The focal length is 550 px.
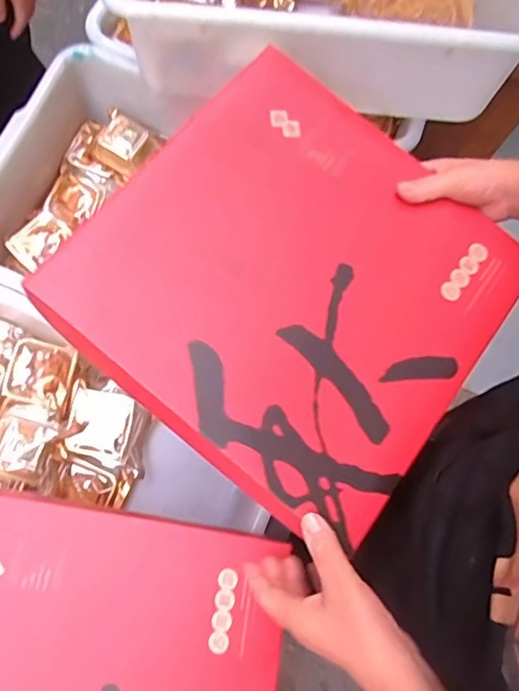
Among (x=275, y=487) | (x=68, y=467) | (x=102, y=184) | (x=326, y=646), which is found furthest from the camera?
(x=102, y=184)

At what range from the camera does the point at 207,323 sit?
47.0 cm

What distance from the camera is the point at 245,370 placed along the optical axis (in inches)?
18.45

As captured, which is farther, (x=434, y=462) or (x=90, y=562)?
(x=90, y=562)

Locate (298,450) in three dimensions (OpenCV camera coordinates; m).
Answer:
(0.032, 0.087, 0.463)

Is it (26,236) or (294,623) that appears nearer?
(294,623)

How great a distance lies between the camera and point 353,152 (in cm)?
54.2

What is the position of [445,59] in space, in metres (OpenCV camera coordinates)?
(0.200, -0.310, 0.605)

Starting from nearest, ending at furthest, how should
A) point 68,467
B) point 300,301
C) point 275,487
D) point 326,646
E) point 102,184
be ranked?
point 326,646 → point 275,487 → point 300,301 → point 68,467 → point 102,184

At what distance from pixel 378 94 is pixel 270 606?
0.589m

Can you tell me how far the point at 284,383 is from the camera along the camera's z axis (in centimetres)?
47.4

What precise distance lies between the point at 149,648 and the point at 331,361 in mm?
315

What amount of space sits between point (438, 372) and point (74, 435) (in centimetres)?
43.8

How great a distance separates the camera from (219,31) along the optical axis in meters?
0.605

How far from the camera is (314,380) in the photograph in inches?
18.99

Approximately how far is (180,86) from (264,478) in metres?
0.514

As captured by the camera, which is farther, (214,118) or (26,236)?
(26,236)

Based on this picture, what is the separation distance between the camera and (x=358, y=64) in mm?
636

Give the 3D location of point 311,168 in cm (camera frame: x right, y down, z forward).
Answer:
(5.0, -17.2, 53.7)

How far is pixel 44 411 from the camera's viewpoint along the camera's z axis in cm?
69.3

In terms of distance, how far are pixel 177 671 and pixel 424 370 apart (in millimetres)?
356

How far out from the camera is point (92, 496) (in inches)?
27.26

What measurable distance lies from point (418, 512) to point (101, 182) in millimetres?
641
